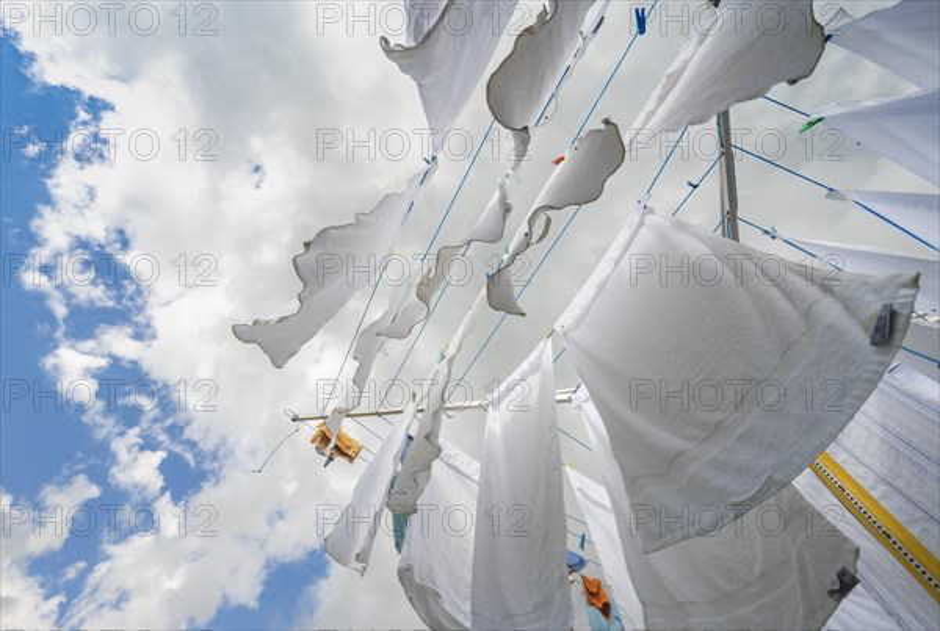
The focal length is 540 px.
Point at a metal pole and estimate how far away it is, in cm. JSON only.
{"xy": [727, 179], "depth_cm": 187.8}
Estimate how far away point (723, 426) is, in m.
1.252
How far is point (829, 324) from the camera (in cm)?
118.3
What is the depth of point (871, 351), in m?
1.104
